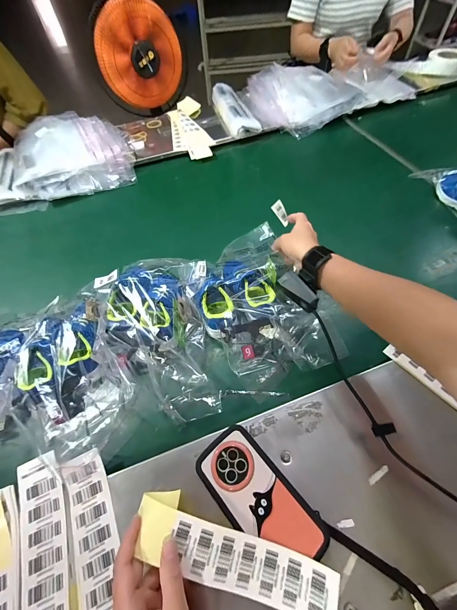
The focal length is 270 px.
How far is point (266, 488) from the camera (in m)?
0.321
